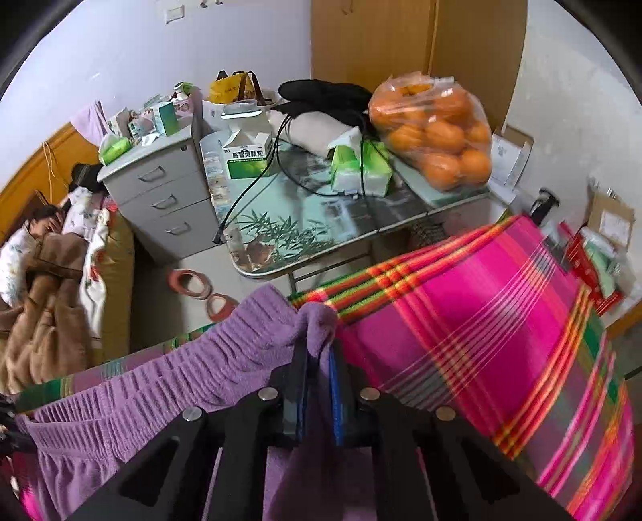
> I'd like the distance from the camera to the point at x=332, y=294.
6.1 inches
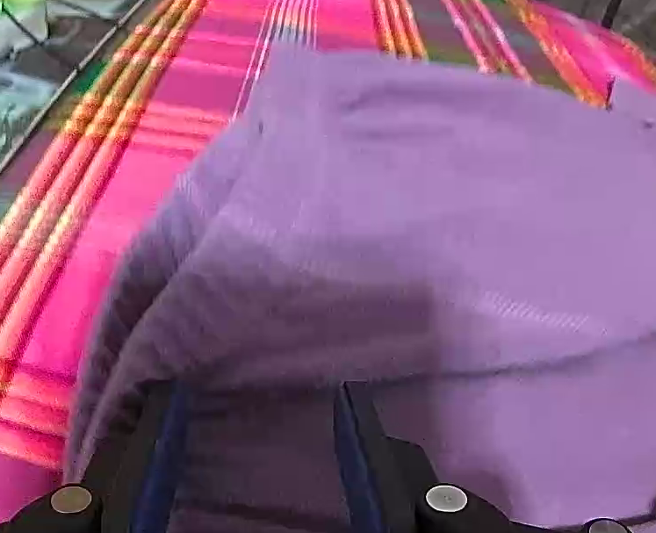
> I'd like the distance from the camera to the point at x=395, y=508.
3.2 inches
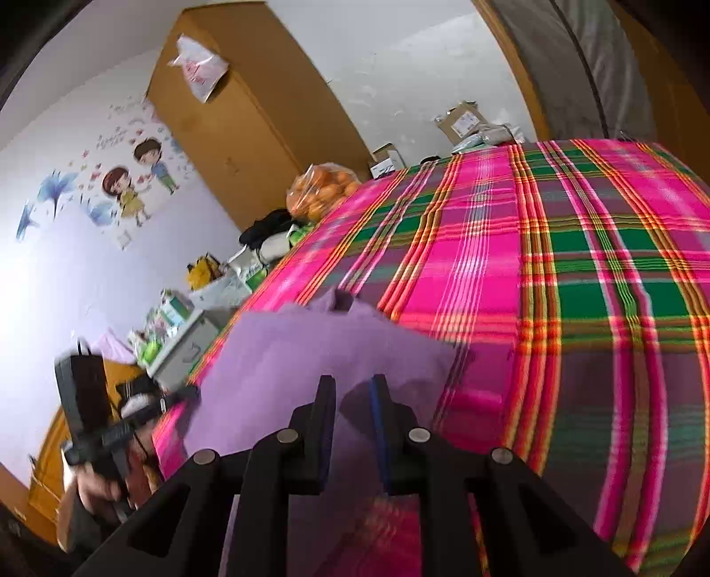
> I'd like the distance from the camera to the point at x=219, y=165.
49.6 inches
